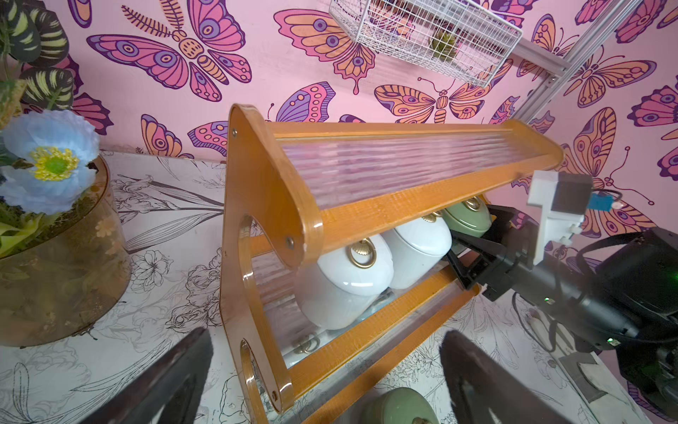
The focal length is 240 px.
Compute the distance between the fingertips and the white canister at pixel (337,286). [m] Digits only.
0.085
